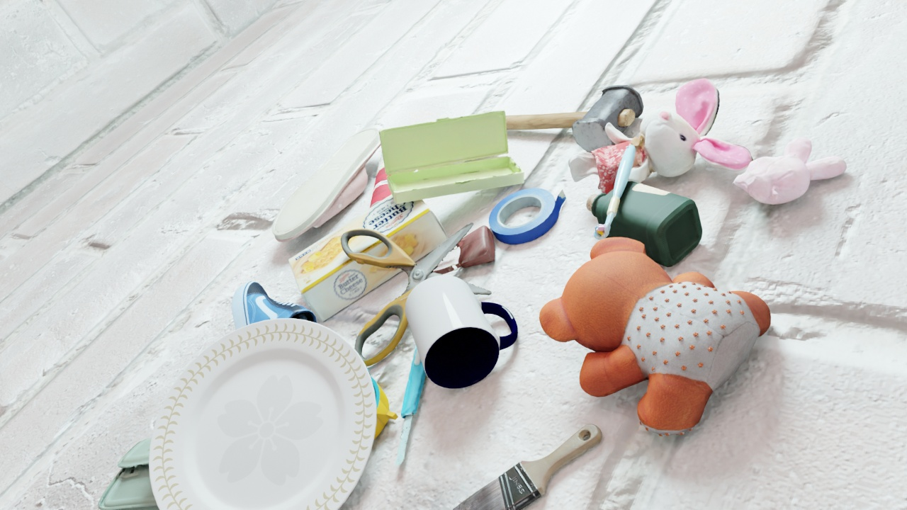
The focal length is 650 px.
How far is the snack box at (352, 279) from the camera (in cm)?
90.2
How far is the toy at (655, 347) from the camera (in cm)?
58.0
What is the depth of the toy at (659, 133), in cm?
77.3
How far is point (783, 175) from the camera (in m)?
0.644
